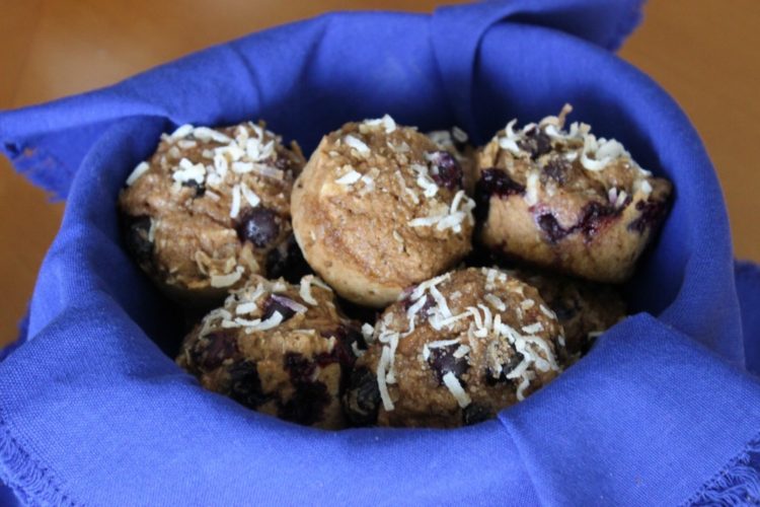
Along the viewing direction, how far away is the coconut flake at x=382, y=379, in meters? ~0.373m
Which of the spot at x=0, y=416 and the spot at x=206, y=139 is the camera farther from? the spot at x=206, y=139
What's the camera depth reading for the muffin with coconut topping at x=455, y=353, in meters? ~0.372m
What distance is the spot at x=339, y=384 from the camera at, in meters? ~0.385m
